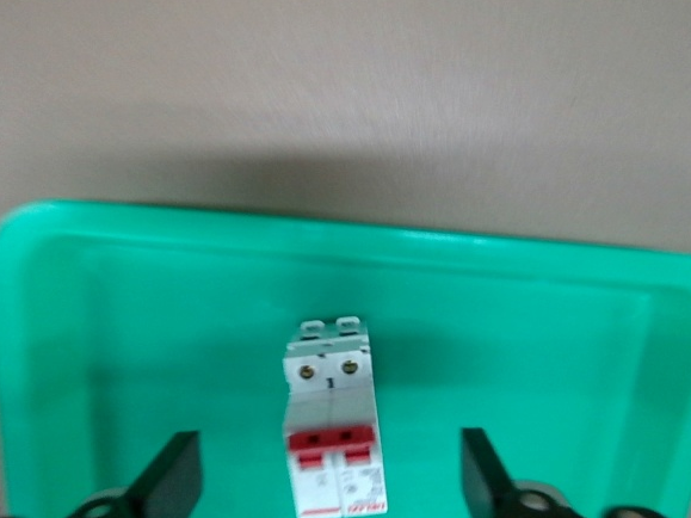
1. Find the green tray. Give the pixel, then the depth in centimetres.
(154, 294), 22.8 cm
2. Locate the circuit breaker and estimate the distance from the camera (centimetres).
(329, 430), 17.0 cm
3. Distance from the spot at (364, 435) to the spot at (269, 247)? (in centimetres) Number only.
8.4
